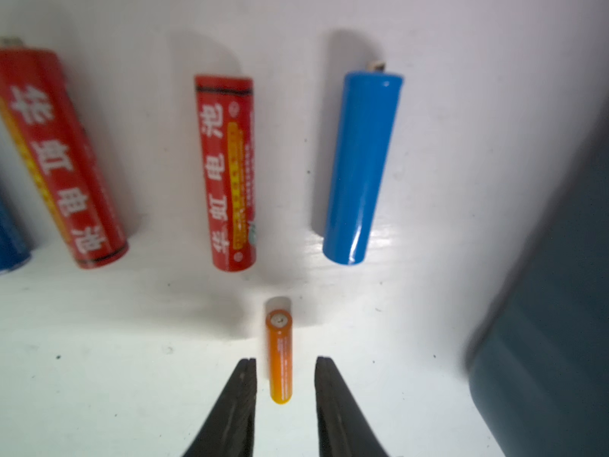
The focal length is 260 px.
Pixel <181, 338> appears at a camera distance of 9.8 centimetres.
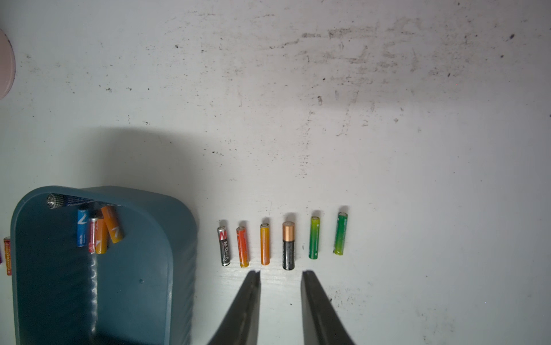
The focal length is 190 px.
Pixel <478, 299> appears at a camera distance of 21.2 centimetres.
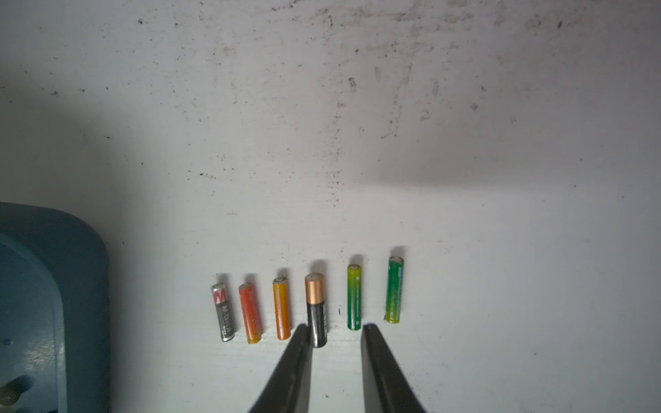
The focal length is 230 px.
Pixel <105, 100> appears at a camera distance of 18.3 centimetres.
